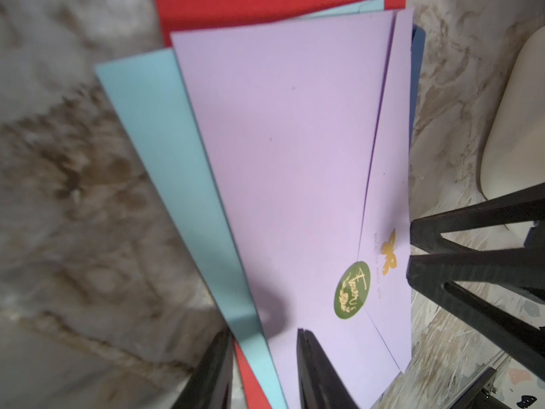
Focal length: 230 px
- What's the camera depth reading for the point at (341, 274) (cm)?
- The distance from the camera to the point at (341, 274) is 11.8 cm.
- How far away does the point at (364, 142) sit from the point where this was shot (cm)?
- Relative to the camera, the point at (364, 142) sits at a depth of 11.0 cm.
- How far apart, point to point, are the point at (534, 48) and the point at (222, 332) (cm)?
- The point at (534, 48) and the point at (222, 332) sit about 30.1 cm from each other.
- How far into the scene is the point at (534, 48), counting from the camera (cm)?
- The estimated depth of the point at (534, 48) from the camera is 19.4 cm.
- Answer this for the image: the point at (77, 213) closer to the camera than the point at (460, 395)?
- yes
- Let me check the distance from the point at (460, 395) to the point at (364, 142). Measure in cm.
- The estimated distance from the point at (364, 142) to the point at (460, 395) is 45.0 cm.
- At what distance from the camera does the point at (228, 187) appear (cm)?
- The estimated depth of the point at (228, 187) from the camera is 7.8 cm.
